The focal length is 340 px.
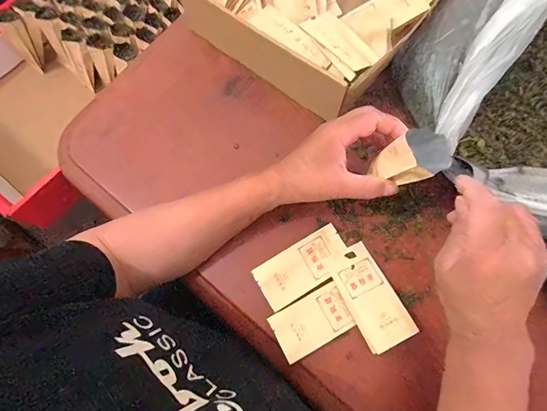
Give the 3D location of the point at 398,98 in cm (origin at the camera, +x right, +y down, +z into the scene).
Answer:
(15.6, -13.4, 42.9)

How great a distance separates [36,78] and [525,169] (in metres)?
0.797

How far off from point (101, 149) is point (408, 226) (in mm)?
413

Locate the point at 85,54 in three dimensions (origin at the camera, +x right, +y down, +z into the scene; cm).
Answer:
(-32.8, -26.3, 57.5)

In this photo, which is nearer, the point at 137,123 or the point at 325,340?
the point at 325,340

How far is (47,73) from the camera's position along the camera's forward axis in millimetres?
640

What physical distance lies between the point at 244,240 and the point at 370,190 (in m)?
0.160

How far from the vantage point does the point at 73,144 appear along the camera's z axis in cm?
45.3

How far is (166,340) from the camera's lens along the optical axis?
10.53 inches

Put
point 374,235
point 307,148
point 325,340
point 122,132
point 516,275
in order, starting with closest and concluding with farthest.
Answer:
1. point 516,275
2. point 307,148
3. point 325,340
4. point 374,235
5. point 122,132

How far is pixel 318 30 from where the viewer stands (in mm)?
424

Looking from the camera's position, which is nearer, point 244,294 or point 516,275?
point 516,275

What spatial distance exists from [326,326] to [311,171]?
0.559 feet

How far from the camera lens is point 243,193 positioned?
1.129 feet

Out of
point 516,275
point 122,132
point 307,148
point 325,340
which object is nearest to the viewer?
point 516,275

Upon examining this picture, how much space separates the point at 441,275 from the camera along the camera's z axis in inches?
11.54

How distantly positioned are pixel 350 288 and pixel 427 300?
0.279 feet

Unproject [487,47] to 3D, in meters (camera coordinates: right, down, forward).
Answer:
(0.211, -0.156, 0.343)

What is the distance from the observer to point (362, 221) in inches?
16.04

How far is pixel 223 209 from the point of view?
1.139ft

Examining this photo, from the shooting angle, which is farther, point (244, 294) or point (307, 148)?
point (244, 294)

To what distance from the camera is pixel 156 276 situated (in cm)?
34.8

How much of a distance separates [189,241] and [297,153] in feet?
0.472
